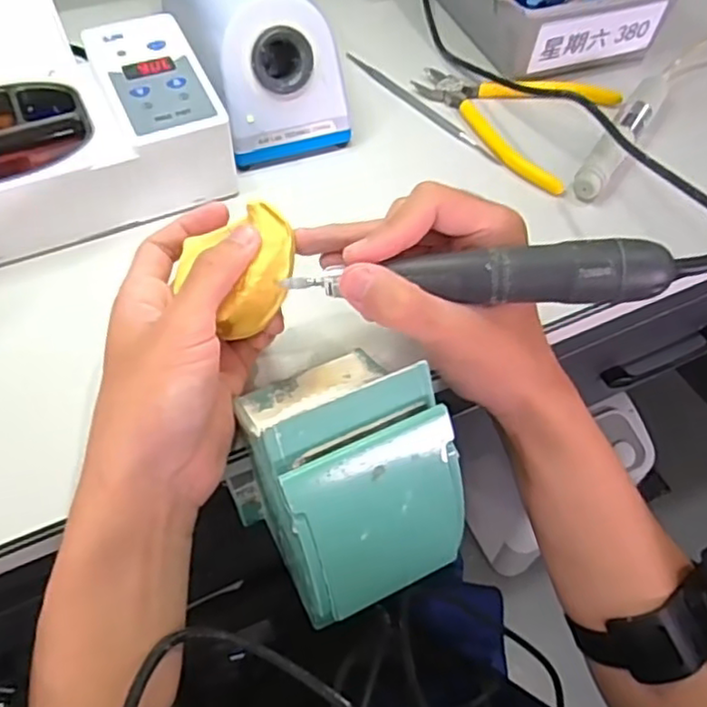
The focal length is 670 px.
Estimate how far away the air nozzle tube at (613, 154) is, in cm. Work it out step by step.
Opposite edges: (662, 75), (578, 199)
Actual size across the view ≈ 10.7 cm
Apparent size = √((662 - 578)² + (199 - 75)²) = 150 px
Distance from the camera = focal length · actual size / apparent size = 670 · 10.7 / 150 = 47.8 cm
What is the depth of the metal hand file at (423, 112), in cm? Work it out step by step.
Opposite edges: (346, 54), (495, 159)
Actual size across the view ≈ 13.6 cm
Apparent size = √((495 - 346)² + (159 - 54)²) = 182 px
Distance from the camera = focal length · actual size / apparent size = 670 · 13.6 / 182 = 50.1 cm
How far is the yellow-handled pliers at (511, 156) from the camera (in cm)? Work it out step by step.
Opposite edges: (416, 92), (557, 178)
Actual size across the view ≈ 12.3 cm
Apparent size = √((557 - 416)² + (178 - 92)²) = 165 px
Distance from the camera = focal length · actual size / apparent size = 670 · 12.3 / 165 = 49.9 cm
